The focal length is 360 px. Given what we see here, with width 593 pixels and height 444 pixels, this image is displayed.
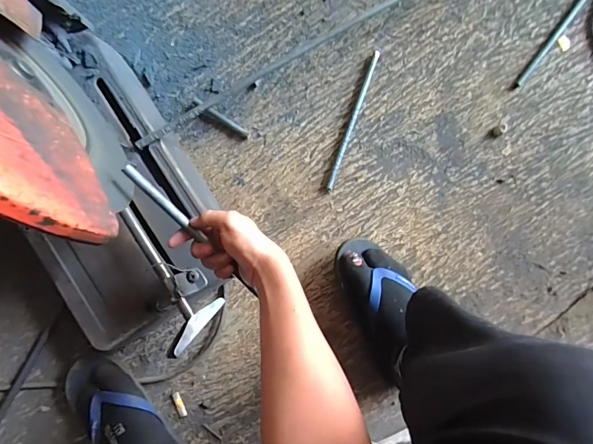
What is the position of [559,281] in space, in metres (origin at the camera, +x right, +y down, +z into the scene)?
(0.446, 0.100, 0.569)

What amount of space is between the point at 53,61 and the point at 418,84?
1.747ft

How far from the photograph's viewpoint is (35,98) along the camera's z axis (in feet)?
1.03

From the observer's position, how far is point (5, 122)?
0.27 metres

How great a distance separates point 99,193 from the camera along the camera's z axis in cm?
31.9

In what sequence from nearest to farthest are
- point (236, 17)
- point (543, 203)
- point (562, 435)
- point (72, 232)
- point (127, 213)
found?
point (562, 435) < point (72, 232) < point (127, 213) < point (543, 203) < point (236, 17)

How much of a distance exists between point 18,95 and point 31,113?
0.60 inches

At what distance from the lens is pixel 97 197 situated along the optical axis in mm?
315

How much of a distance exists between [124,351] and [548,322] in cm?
71.4

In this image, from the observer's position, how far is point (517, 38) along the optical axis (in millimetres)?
597

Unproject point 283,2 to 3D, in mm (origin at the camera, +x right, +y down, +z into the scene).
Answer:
(-21, -388, 635)

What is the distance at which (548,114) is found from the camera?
58.6 cm

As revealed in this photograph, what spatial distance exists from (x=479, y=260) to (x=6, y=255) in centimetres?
79.7

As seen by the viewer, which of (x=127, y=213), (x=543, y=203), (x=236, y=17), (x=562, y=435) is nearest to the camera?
(x=562, y=435)

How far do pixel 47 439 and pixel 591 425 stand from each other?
769 mm

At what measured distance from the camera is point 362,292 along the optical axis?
1.757ft

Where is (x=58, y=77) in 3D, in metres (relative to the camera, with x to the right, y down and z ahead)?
(-0.280, -0.172, 0.448)

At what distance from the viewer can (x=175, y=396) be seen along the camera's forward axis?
0.61 metres

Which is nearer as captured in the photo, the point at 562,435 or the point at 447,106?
the point at 562,435

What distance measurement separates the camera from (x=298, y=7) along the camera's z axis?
0.63 metres

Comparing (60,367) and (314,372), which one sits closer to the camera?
(314,372)

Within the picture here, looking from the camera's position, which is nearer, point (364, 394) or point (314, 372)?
point (314, 372)

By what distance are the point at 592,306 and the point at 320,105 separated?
570 millimetres
